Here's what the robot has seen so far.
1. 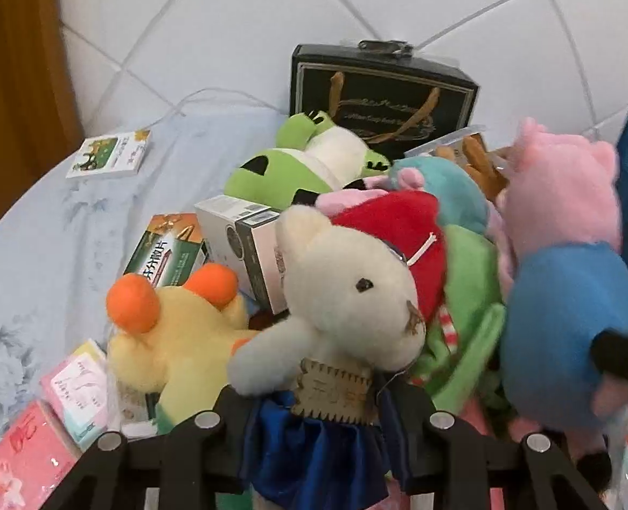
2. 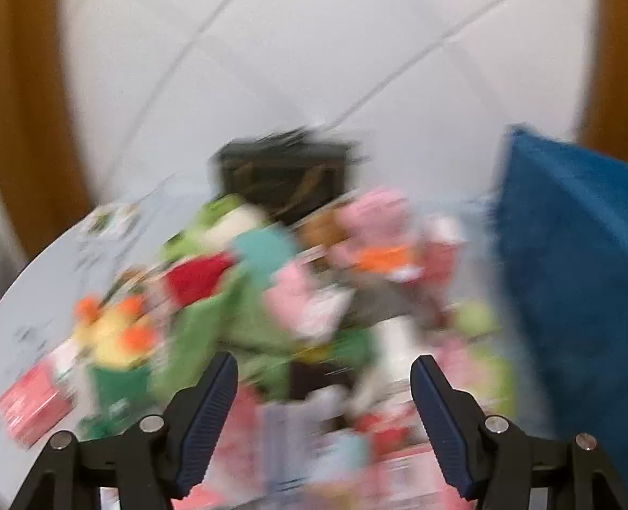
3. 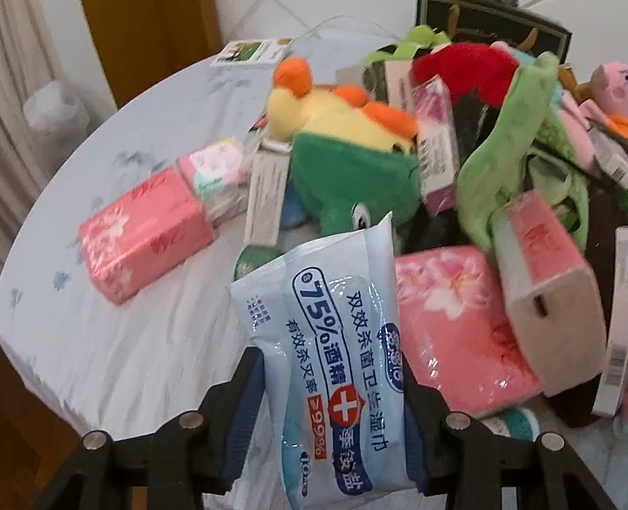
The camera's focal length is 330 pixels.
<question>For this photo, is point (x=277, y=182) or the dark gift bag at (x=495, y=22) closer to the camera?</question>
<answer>Point (x=277, y=182).</answer>
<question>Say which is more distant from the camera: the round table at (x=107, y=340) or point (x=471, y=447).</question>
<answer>The round table at (x=107, y=340).</answer>
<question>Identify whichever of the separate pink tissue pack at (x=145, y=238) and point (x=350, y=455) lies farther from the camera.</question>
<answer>The separate pink tissue pack at (x=145, y=238).</answer>
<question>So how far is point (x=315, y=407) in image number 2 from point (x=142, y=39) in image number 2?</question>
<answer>About 0.876 meters.</answer>
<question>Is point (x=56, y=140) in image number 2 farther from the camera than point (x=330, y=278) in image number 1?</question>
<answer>Yes.</answer>
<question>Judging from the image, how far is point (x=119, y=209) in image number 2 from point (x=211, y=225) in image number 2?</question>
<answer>About 0.397 meters.</answer>
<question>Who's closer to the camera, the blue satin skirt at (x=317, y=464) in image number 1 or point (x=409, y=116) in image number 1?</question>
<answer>The blue satin skirt at (x=317, y=464) in image number 1.</answer>
